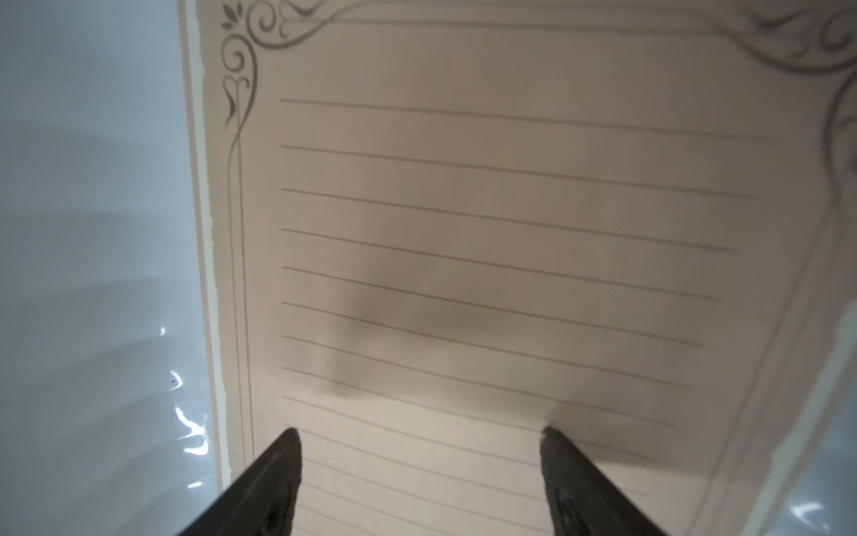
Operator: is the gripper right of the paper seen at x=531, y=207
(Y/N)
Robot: N
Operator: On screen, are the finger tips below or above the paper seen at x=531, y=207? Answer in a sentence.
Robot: In the photo, the finger tips are below the paper seen at x=531, y=207.
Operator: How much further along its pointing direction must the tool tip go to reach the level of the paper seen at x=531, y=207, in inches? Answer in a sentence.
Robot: The approach depth from the fingertips to the paper seen at x=531, y=207 is about 0.7in.
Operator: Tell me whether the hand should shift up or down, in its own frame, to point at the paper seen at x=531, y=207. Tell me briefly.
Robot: Shift up.
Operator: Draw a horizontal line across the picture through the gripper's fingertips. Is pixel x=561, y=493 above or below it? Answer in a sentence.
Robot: In the picture, pixel x=561, y=493 is below the gripper's fingertips.
